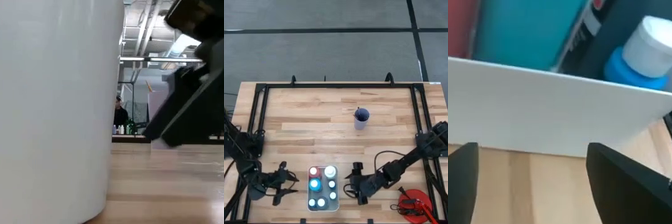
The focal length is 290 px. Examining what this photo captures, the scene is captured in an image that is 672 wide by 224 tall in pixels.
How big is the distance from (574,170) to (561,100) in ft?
0.240

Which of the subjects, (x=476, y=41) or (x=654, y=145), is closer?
(x=476, y=41)

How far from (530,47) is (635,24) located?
2.61 inches

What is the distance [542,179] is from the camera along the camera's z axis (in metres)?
0.199

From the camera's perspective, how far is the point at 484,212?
171 millimetres

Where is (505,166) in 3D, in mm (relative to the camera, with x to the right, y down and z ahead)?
(-37, 37, 195)

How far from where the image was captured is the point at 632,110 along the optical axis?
17.3 cm

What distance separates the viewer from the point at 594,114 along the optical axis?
0.174 meters

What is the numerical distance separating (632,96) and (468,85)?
0.087 metres

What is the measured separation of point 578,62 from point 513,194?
0.313 feet

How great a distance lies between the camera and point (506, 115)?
0.168 metres

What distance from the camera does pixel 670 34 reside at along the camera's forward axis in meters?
0.166

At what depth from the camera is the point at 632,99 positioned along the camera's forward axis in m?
0.164

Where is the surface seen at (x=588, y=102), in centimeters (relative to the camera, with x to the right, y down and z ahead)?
(1.5, -0.6, 16.4)

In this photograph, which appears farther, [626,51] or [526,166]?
[526,166]

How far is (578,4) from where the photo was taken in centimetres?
14.0

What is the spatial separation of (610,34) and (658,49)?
0.103 feet

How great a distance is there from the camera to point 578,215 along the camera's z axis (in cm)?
19.4

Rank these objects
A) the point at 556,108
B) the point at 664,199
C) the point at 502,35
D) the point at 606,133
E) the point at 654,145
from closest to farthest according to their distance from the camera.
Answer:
the point at 664,199 < the point at 502,35 < the point at 556,108 < the point at 606,133 < the point at 654,145

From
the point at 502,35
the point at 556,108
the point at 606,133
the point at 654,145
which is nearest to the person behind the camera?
the point at 502,35

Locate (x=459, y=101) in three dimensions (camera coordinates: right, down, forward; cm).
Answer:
(-5.5, -0.6, 15.2)

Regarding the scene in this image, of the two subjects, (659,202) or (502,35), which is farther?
(502,35)

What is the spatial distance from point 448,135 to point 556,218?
0.284 ft
